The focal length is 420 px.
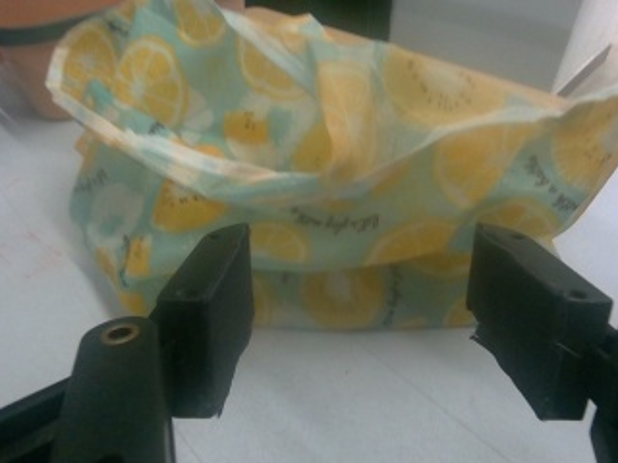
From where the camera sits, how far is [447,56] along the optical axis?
1.733 meters

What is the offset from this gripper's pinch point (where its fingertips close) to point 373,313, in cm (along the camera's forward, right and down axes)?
(10.8, 2.1, 3.7)

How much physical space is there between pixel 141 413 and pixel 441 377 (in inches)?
7.34

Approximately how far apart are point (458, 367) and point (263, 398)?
0.326ft

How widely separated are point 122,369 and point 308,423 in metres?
0.157

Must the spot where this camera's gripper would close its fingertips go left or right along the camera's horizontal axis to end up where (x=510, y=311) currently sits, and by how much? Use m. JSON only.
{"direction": "right", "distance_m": 0.028}

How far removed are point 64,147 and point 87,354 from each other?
1.243ft

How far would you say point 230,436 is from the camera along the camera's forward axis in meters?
0.194

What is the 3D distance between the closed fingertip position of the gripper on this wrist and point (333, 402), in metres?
0.120

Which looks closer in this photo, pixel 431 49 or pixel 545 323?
pixel 545 323

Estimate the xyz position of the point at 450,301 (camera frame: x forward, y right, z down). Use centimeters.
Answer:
(21.3, 7.3, 3.6)

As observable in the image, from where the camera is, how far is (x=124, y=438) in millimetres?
49

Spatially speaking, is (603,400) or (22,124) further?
(22,124)

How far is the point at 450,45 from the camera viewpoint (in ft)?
5.572

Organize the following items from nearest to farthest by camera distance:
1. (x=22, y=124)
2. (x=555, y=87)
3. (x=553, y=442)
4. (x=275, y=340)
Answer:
(x=553, y=442), (x=275, y=340), (x=22, y=124), (x=555, y=87)

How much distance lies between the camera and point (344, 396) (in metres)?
0.205

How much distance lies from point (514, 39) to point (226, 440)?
69.07 inches

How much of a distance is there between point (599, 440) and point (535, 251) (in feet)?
0.115

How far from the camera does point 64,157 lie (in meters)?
0.368

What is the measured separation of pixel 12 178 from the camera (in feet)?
1.143

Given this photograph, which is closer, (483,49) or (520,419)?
(520,419)

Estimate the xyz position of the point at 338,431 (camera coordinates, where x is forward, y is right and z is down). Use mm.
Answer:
(194, 14, 93)

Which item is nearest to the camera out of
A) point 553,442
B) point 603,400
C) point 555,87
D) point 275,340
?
point 603,400

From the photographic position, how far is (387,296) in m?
0.215

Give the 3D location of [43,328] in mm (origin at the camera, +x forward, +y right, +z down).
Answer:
(238, -148, 54)

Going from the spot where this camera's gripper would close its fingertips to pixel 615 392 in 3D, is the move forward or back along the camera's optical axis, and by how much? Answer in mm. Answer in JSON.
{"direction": "back", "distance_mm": 49}

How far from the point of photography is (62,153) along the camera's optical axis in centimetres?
37.3
